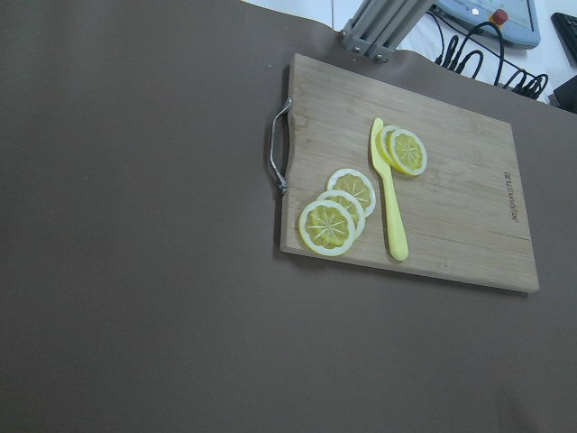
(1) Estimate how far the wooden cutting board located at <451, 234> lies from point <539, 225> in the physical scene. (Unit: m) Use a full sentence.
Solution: In the real scene, point <539, 225> and the wooden cutting board located at <451, 234> are separated by 0.175 m, point to point.
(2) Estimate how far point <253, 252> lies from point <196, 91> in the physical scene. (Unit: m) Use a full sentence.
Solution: In the real scene, point <196, 91> and point <253, 252> are separated by 0.181 m, point to point.
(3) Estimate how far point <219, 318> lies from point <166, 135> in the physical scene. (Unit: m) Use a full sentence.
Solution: In the real scene, point <166, 135> and point <219, 318> are separated by 0.184 m, point to point.
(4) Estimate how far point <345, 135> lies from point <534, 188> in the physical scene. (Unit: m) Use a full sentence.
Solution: In the real scene, point <534, 188> and point <345, 135> are separated by 0.307 m, point to point.
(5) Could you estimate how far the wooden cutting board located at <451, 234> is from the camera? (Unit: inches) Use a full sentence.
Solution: The distance from the camera to the wooden cutting board located at <451, 234> is 19.0 in.
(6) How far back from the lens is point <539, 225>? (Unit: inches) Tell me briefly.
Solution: Along the camera's viewing axis, point <539, 225> is 22.3 in out.
